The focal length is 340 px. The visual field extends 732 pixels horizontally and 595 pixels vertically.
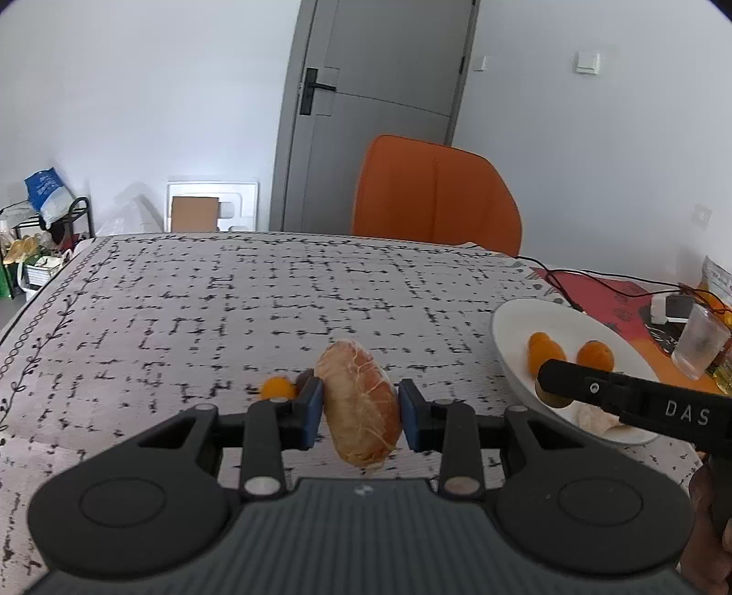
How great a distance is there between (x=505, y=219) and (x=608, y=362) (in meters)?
0.609

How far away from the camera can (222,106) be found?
49.43 inches

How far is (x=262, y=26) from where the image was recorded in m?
1.086

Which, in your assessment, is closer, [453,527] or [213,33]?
[453,527]

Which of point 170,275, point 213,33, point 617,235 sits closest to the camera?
point 170,275

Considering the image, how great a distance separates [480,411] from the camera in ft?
0.778

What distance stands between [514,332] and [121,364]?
338 mm

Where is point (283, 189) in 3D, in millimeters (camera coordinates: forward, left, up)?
(1539, 382, 559)

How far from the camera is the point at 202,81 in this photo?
116.2cm

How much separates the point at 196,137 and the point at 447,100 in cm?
124.2

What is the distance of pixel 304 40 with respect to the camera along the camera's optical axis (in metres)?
1.163

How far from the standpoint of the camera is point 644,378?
25.5 centimetres

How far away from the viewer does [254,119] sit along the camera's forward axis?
133.1 centimetres

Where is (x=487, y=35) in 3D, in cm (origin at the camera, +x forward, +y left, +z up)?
(118.6, -60.5, 132.2)

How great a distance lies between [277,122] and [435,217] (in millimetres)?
1019

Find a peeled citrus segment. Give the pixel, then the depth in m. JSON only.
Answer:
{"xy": [359, 405], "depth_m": 0.125}

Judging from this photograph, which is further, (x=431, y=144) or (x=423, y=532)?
(x=431, y=144)

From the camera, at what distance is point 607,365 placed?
0.262 m
